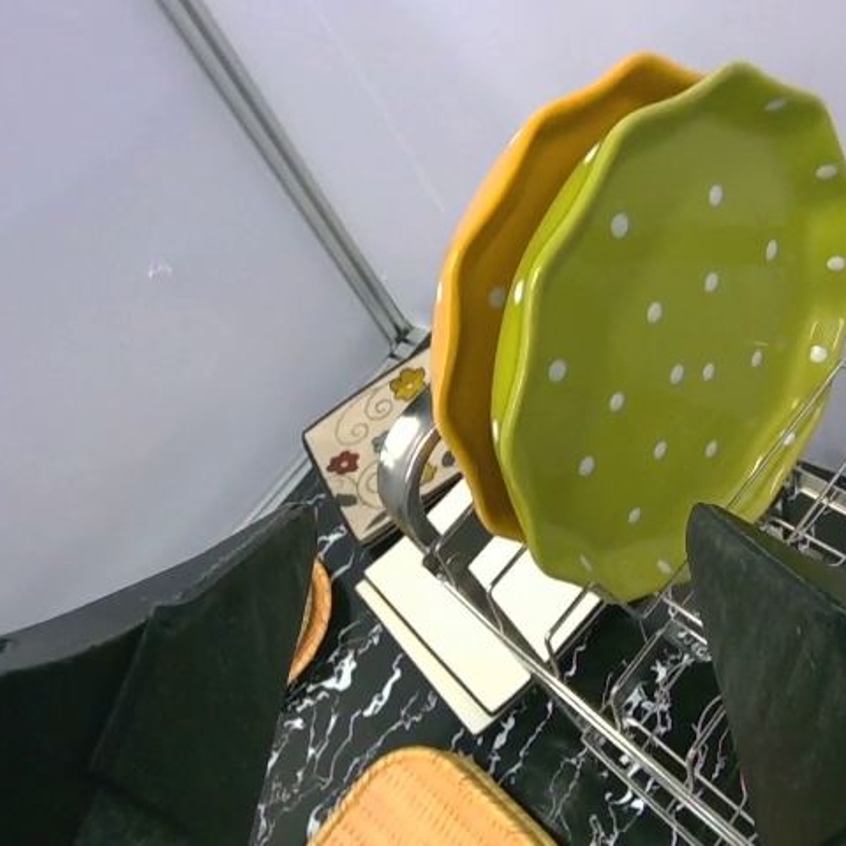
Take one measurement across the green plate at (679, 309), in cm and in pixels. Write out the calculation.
True span ≈ 18.1 cm
Opposite edges: (591, 581), (757, 71)
Span in pixels = sqrt((757 - 591)^2 + (581 - 71)^2) = 536 px
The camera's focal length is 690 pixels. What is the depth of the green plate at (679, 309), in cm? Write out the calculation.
Depth = focal length * true span / span in pixels = 690 * 18.1 / 536 = 23.3 cm
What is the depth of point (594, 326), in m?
0.223
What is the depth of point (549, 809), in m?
0.556
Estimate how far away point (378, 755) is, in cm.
63.0
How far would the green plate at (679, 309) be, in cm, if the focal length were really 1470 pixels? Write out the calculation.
Depth = focal length * true span / span in pixels = 1470 * 18.1 / 536 = 49.6 cm
